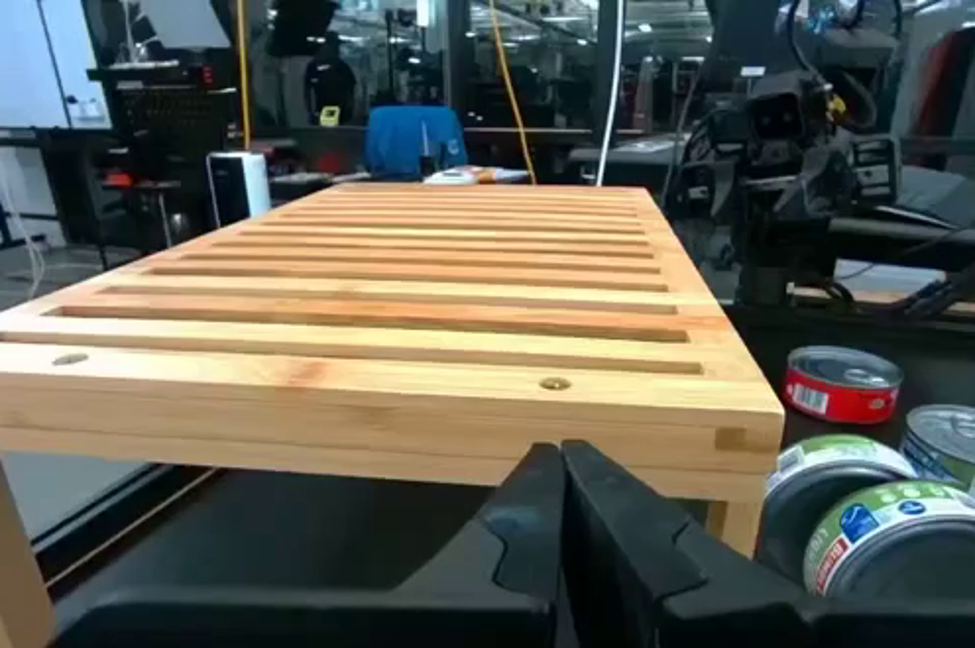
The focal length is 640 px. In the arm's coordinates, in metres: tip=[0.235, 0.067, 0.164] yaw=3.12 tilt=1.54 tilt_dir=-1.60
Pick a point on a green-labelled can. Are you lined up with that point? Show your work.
Green-labelled can: at (909, 540)
Going straight down, the gripper lands at: (558, 491)
Error right in the image ≈ 0.155 m
Error up in the image ≈ 0.113 m (as if seen from straight overhead; perspective puts the point's pixel below the landing spot)
Image right, in the arm's axes = (cos(yaw), sin(yaw)) = (cos(3.12), sin(3.12)) = (-1.000, 0.022)
Image up, in the arm's axes = (-sin(yaw), cos(yaw)) = (-0.022, -1.000)
Move = error right × image right + error up × image up = 0.155 × (-1.000, 0.022) + 0.113 × (-0.022, -1.000) = (-0.157, -0.110) m
Target = tip + move = (0.235, 0.067) + (-0.157, -0.110) = (0.078, -0.043) m
Length of the move = √((-0.157)² + (-0.110)²) = 0.192 m
Lined up (within 0.02 m)? 0.192 ≥ 0.02, so no
